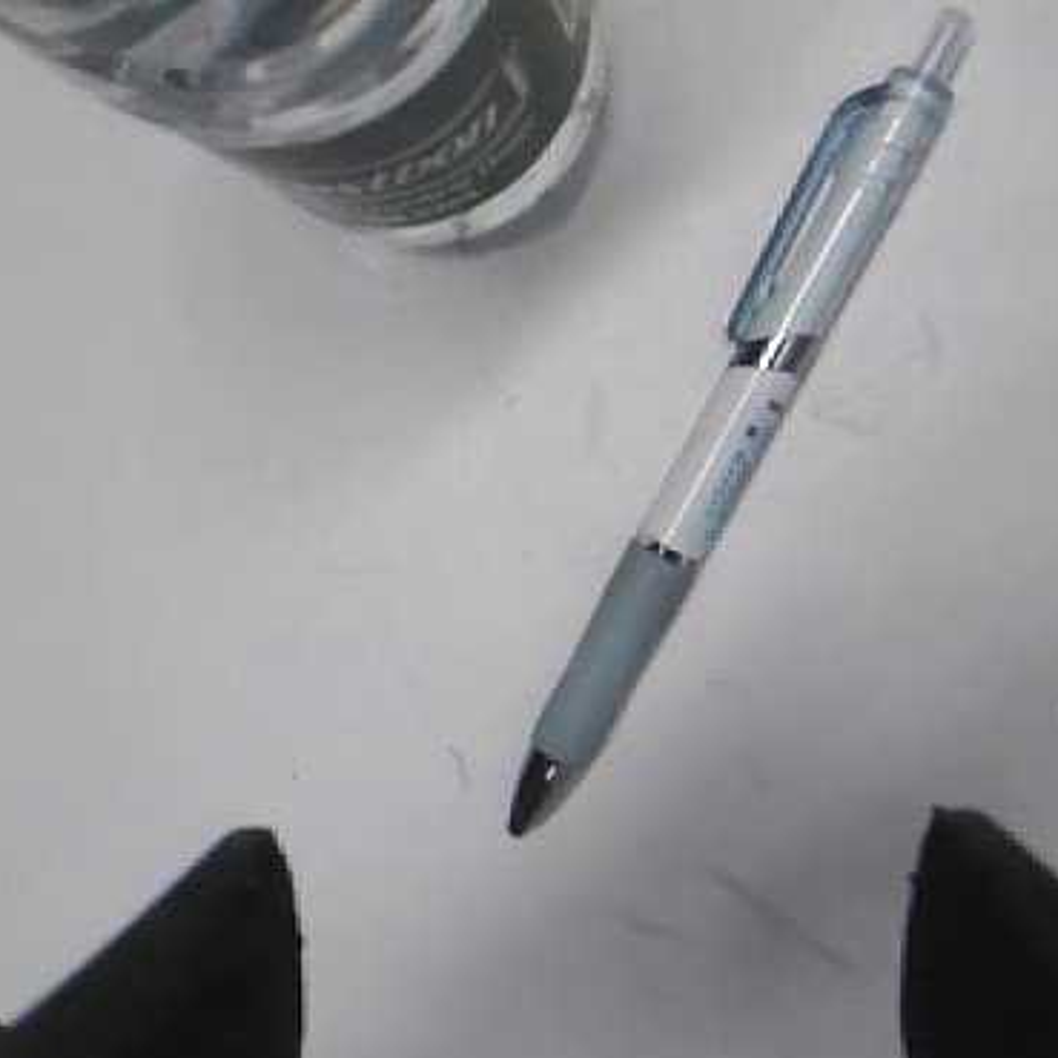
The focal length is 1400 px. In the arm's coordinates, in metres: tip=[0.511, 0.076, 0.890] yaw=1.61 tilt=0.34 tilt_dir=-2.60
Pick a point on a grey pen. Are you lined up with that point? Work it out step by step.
Grey pen: at (878, 141)
Spot straight below the gripper: (707, 702)
Offset right in the image ~ 0.025 m
Offset up in the image ~ 0.088 m
Image right, in the arm's axes = (cos(yaw), sin(yaw)) = (cos(1.61), sin(1.61)) = (-0.039, 0.999)
Image up, in the arm's axes = (-sin(yaw), cos(yaw)) = (-0.999, -0.039)
Move = offset right * image right + offset up * image up = 0.025 * (-0.039, 0.999) + 0.088 * (-0.999, -0.039) = (-0.089, 0.022) m
Target = tip + move = (0.511, 0.076) + (-0.089, 0.022) = (0.422, 0.098) m
Length of the move = sqrt((-0.089)**2 + 0.022**2) = 0.092 m
Lined up (within 0.02 m)? 0.092 >= 0.02, so no
